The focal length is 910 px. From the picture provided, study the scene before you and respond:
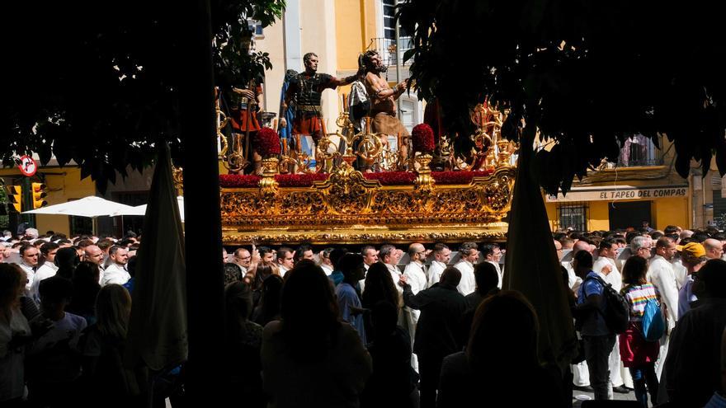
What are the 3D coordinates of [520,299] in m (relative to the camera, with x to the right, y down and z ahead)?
(0.71, 0.43, 4.09)

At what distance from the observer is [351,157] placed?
52.8 feet

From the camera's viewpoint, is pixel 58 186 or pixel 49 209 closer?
pixel 49 209

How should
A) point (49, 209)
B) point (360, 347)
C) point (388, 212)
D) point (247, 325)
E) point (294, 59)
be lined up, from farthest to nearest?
point (294, 59) > point (49, 209) > point (388, 212) > point (247, 325) > point (360, 347)

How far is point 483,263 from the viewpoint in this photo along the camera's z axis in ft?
24.4

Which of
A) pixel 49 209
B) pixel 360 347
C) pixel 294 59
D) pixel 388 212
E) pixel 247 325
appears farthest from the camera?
pixel 294 59

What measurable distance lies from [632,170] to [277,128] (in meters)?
15.3

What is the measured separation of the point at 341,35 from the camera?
99.8 feet

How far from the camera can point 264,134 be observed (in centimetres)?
1623

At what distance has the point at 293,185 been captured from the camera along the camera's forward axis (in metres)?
16.1

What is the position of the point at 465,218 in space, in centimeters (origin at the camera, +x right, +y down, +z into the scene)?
(175, 24, 1559)

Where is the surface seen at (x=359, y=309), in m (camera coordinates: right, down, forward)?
(-0.03, 0.85, 7.38)

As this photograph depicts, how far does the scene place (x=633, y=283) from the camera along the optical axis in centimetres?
845

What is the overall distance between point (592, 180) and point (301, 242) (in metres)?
15.5

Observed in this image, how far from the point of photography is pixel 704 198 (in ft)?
97.0

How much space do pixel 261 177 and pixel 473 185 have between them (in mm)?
3724

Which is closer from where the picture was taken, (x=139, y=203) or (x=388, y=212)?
(x=388, y=212)

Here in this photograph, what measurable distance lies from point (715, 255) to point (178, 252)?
6497 millimetres

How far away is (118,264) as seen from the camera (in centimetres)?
1166

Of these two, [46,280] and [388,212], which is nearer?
[46,280]

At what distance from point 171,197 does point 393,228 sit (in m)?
9.54

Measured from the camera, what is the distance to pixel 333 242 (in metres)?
15.8

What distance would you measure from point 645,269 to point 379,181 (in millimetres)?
7610
